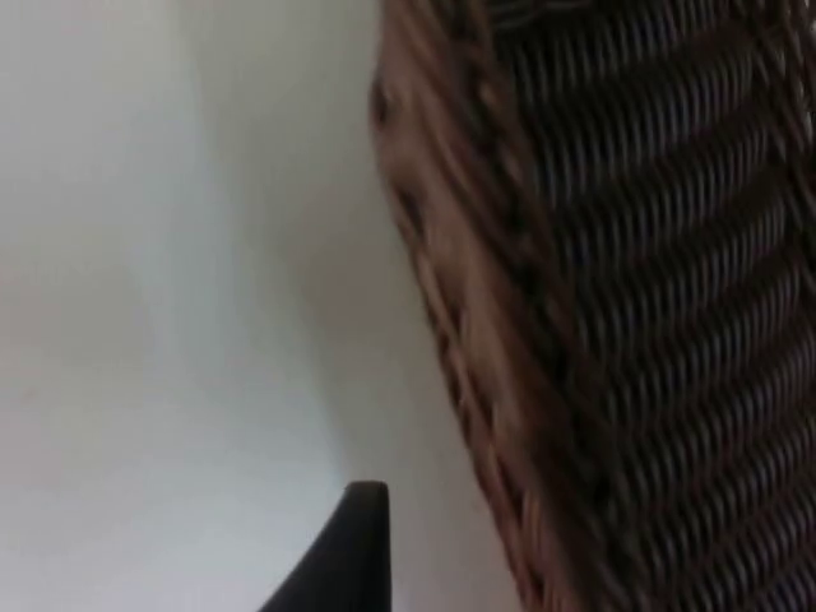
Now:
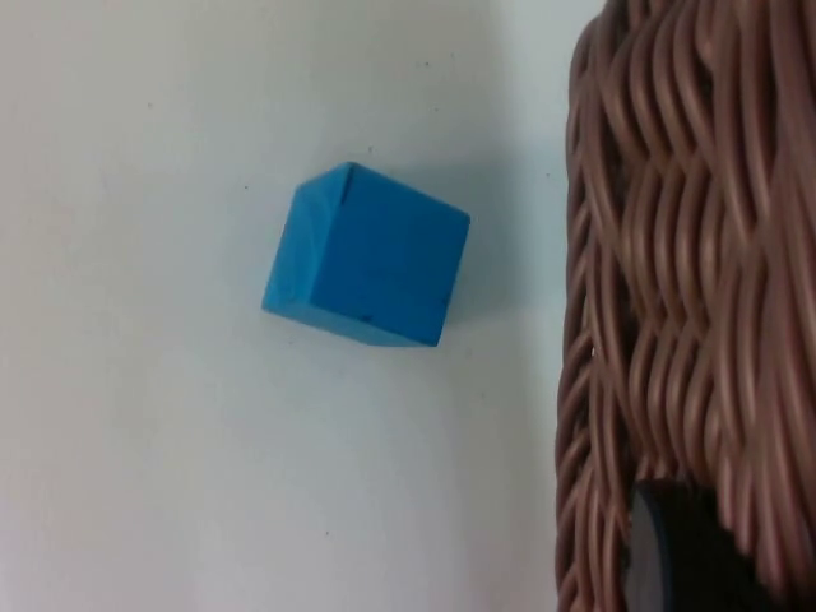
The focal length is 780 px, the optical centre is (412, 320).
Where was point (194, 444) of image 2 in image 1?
out of view
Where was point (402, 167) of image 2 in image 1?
out of view
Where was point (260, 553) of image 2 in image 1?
out of view
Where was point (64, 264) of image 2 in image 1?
out of view
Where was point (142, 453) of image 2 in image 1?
out of view
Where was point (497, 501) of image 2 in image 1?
out of view
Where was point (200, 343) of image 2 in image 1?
out of view
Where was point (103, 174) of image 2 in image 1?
out of view
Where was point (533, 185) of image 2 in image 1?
out of view
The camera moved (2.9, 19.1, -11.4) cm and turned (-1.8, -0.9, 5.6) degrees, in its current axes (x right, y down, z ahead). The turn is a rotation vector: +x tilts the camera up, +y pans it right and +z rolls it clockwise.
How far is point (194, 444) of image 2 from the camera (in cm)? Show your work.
Match in image 1: out of view, so can't triangulate
Depth by eye ≈ 27.9 cm
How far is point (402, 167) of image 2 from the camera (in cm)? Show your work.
Match in image 1: out of view, so can't triangulate
Depth by eye ≈ 32.3 cm
